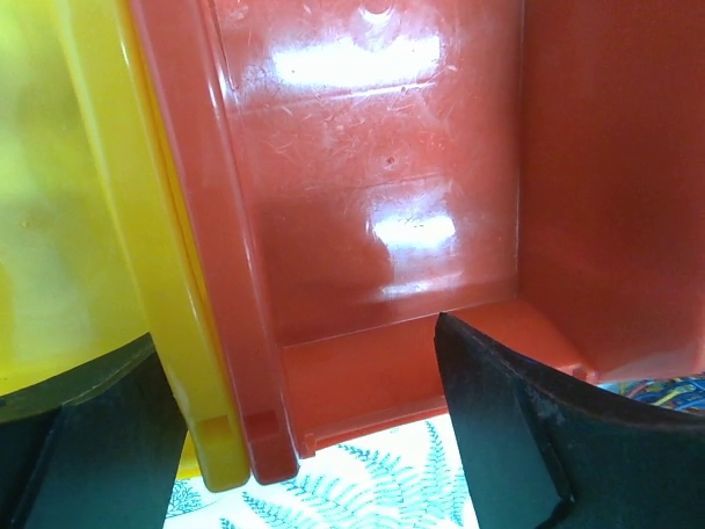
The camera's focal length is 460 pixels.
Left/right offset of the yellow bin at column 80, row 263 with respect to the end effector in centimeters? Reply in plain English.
The left/right displacement of the yellow bin relative to the tool tip is 8.1 cm to the left.

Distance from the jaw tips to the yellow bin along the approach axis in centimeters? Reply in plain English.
The fingertips would draw level with the yellow bin after a forward move of 1.7 cm.

